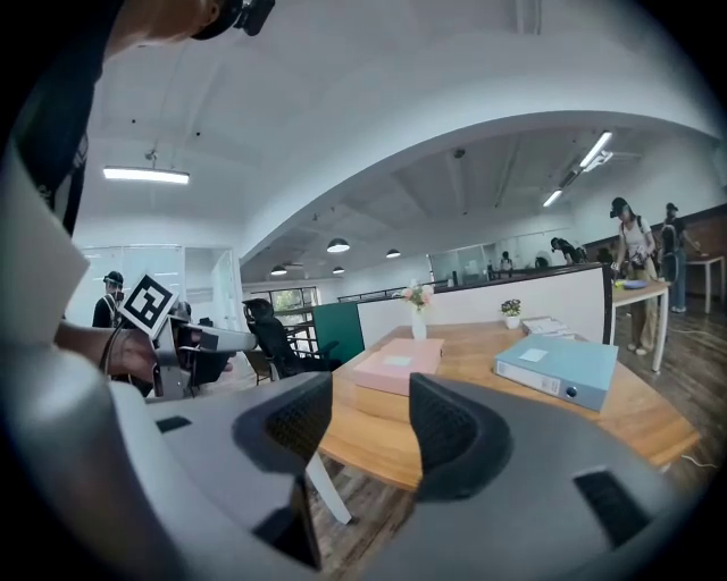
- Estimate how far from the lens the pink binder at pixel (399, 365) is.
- 0.50 metres
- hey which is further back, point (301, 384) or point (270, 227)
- point (270, 227)
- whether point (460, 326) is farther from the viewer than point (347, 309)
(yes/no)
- no
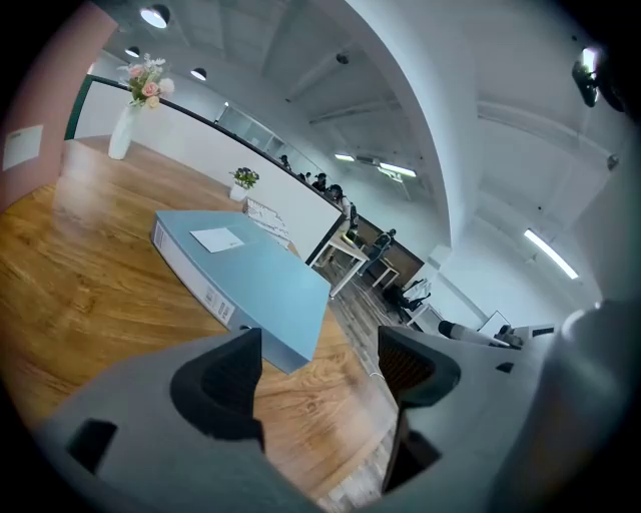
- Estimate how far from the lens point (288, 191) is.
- 0.85 metres
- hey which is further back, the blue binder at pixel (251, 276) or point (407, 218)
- point (407, 218)
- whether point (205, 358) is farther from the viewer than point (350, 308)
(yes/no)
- no
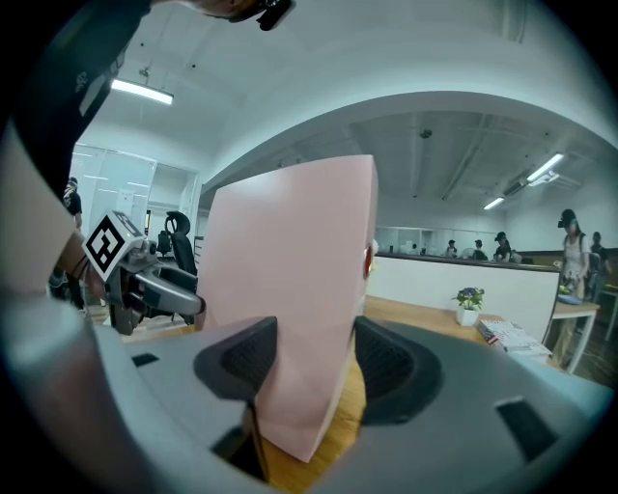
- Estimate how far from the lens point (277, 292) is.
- 0.10 metres
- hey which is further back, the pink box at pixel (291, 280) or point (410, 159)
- point (410, 159)
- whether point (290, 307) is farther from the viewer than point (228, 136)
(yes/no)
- no
